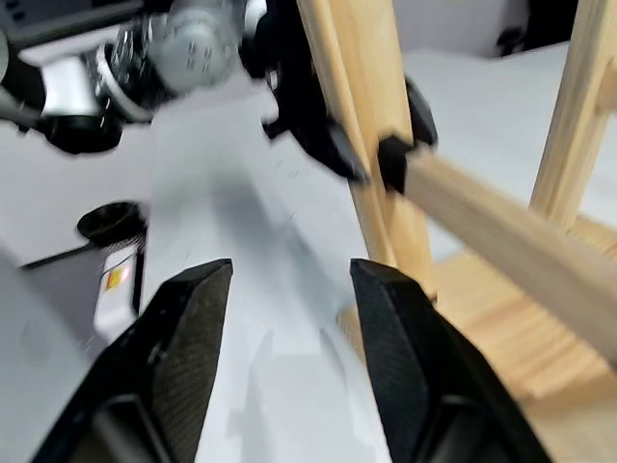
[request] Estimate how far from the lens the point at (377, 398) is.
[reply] about 7.8 cm
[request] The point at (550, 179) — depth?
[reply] about 19.3 cm
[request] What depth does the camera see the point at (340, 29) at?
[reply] about 12.3 cm
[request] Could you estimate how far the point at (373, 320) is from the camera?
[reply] about 8.1 cm
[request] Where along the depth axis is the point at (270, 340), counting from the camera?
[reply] about 23.9 cm
